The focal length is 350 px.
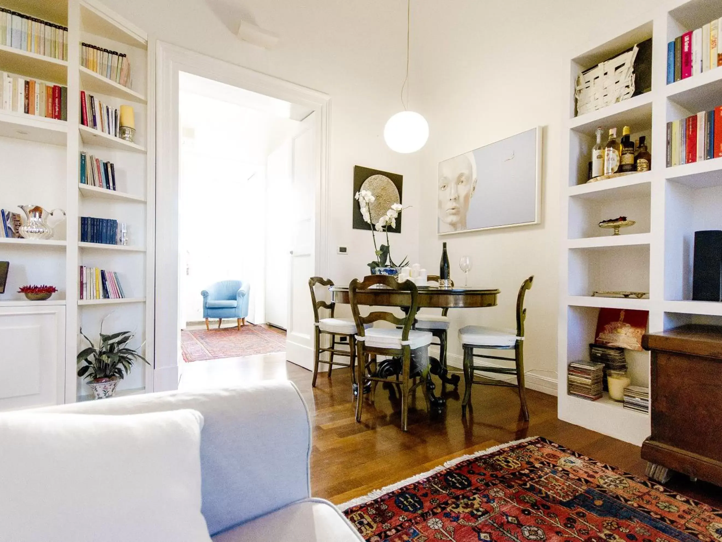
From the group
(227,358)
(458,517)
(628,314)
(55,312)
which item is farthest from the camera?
(227,358)

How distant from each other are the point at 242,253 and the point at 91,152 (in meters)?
4.34

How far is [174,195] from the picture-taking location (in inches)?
104

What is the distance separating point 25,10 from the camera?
2.06 m

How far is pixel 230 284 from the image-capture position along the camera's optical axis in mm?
6180

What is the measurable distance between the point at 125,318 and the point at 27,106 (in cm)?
145

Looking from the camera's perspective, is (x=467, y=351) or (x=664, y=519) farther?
(x=467, y=351)

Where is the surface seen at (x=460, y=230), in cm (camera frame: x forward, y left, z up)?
(356, -100, 41)

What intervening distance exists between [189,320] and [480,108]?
5.81 meters

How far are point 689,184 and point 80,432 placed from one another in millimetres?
2818

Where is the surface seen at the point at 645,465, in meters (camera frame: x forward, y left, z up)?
(1.78, -1.39, -0.96)

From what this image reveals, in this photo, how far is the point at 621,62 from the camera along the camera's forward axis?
2160 mm

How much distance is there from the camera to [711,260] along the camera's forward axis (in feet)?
6.14

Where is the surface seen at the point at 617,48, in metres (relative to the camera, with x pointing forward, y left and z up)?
(2.22, -1.57, 1.37)

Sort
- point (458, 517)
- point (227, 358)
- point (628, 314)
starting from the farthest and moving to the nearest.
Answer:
point (227, 358), point (628, 314), point (458, 517)

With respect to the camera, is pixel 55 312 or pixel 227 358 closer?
pixel 55 312

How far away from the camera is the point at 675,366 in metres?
1.66

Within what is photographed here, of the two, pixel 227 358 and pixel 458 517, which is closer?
pixel 458 517

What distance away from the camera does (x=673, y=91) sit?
1.89m

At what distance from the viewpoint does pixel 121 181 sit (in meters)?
2.49

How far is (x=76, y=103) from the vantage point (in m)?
2.02

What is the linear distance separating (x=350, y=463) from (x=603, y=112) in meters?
2.47

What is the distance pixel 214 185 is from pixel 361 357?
5470 mm
